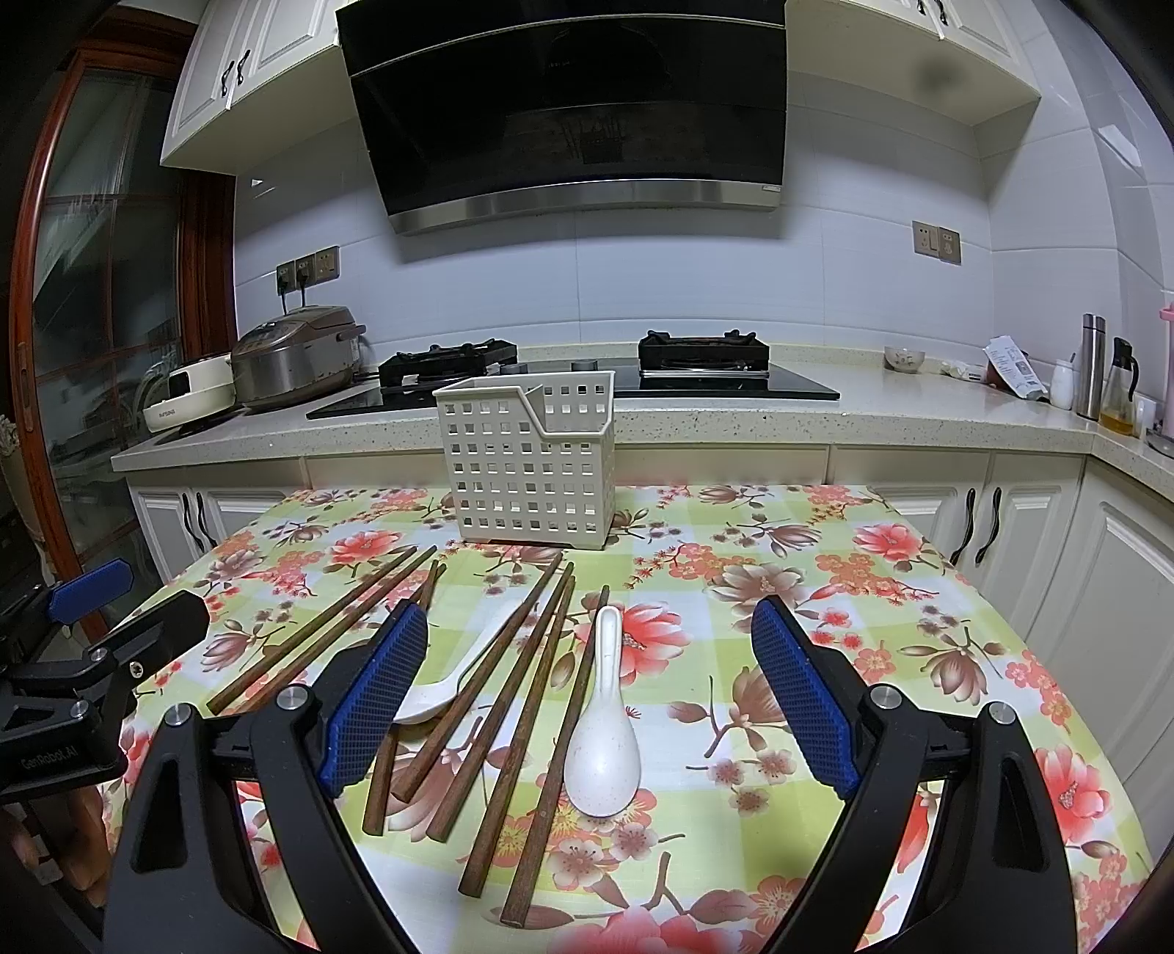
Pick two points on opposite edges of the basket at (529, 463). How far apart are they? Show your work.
Actual size ≈ 16.6 cm
Edge pixels: (524, 374), (531, 544)
Apparent size = sqrt((531 - 524)^2 + (544 - 374)^2) = 170 px
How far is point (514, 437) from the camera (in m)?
0.373
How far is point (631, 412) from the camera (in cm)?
49.1
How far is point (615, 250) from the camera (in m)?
0.965
